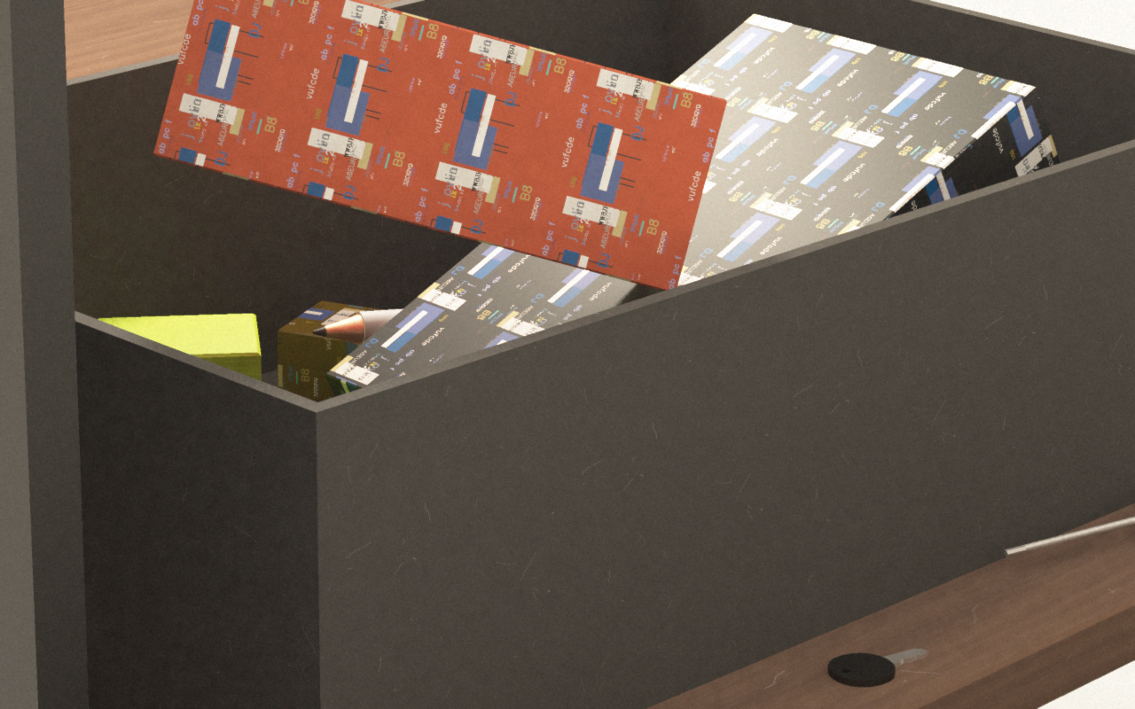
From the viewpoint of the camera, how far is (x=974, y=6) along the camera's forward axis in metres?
5.302

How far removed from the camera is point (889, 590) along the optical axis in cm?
169.5

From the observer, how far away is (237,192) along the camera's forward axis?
6.270 ft

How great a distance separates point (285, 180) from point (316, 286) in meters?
0.360

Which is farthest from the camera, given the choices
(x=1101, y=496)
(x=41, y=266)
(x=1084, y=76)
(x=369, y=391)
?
(x=1084, y=76)

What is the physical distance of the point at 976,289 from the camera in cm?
168.7

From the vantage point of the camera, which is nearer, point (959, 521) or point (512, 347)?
point (512, 347)

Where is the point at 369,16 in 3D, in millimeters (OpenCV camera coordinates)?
(-79, -135, 1605)

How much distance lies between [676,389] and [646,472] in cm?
3.4

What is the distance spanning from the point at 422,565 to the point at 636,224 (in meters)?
0.201

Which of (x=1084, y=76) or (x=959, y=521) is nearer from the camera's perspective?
(x=959, y=521)

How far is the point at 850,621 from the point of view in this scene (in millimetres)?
1681

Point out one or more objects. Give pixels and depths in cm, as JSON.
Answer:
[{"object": "key", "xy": [870, 667], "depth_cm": 163.0}]

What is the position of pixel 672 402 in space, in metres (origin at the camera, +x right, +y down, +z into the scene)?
(0.041, 0.019, 1.565)

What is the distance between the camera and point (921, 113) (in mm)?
1807

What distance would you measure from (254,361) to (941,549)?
1.021 feet

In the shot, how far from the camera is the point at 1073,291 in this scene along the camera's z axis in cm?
173.6

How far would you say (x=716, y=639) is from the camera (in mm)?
1620
